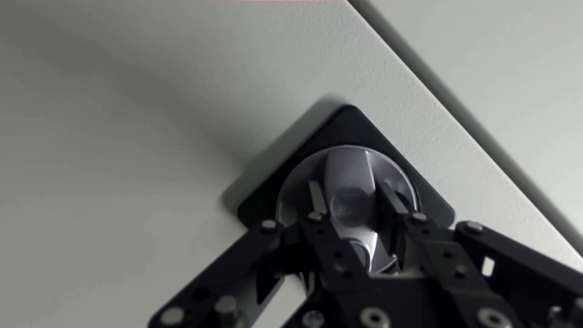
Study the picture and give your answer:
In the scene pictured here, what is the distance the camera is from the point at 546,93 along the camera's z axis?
15.9cm

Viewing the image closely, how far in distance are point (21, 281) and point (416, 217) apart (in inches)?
8.48

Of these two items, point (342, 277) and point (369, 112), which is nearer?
point (342, 277)

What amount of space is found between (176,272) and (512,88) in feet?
0.671

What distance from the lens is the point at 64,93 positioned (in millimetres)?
162

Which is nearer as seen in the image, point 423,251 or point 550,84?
point 423,251

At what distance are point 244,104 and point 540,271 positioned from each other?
13.5cm

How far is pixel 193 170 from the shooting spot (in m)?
0.168

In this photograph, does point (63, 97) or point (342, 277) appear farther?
point (63, 97)

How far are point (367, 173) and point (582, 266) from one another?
0.440 ft

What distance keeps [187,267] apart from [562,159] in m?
0.210

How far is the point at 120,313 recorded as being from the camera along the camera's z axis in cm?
18.1

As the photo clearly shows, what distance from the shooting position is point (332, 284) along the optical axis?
8.2 centimetres

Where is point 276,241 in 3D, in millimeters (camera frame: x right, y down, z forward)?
(-4, 28, 112)

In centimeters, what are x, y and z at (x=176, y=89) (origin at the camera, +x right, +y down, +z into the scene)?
(-5.7, -3.8, 16.1)

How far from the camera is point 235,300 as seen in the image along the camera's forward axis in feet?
0.276

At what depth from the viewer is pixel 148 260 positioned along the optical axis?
17.6cm

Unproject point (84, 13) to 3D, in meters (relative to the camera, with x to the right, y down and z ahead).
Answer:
(-0.101, -0.075, 0.155)

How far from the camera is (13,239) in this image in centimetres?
17.5

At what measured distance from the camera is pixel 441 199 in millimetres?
164
